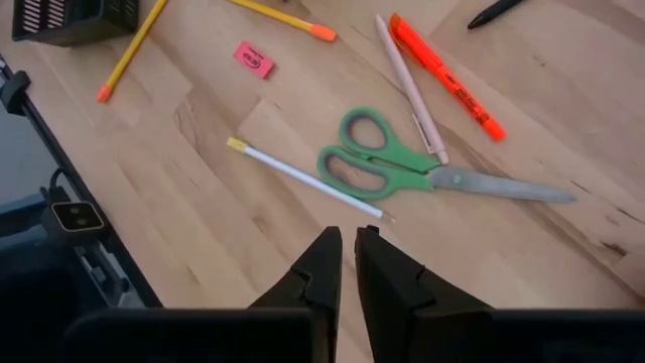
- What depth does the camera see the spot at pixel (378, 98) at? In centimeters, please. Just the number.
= 28.8
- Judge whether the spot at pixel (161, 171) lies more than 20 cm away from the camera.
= Yes.
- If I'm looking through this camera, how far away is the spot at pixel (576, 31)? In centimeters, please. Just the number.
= 23.9
